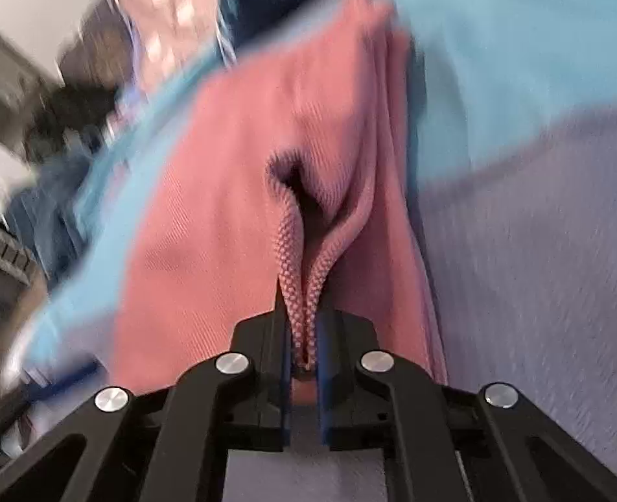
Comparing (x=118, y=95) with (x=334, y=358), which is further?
(x=118, y=95)

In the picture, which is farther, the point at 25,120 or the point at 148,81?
the point at 25,120

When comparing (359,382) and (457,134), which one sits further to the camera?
(457,134)

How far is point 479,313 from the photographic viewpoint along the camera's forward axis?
0.123 meters

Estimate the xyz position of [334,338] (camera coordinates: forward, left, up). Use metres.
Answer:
(0.097, -0.006, -0.022)

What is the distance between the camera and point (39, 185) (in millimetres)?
985

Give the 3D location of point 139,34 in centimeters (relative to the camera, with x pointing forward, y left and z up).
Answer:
(111.1, 58.1, 70.9)

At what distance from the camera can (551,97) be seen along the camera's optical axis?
0.138 meters

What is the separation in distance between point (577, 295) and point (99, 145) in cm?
129.0

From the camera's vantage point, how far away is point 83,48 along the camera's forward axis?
1.254 metres

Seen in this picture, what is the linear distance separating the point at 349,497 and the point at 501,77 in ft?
0.619

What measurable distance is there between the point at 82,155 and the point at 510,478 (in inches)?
47.10

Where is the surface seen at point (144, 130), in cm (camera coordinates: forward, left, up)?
(81.1, 36.9, 25.9)

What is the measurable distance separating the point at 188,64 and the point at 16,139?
323.5 centimetres

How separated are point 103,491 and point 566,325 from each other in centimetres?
12.3

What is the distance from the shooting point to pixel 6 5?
125.1 centimetres

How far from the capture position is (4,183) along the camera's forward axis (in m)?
2.621

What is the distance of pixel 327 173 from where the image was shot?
13.7cm

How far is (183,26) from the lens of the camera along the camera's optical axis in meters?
0.943

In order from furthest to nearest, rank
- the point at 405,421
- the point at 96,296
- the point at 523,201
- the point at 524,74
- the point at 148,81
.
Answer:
1. the point at 148,81
2. the point at 96,296
3. the point at 524,74
4. the point at 523,201
5. the point at 405,421

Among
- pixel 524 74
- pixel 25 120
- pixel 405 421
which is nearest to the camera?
pixel 405 421

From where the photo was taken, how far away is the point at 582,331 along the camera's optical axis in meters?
0.097
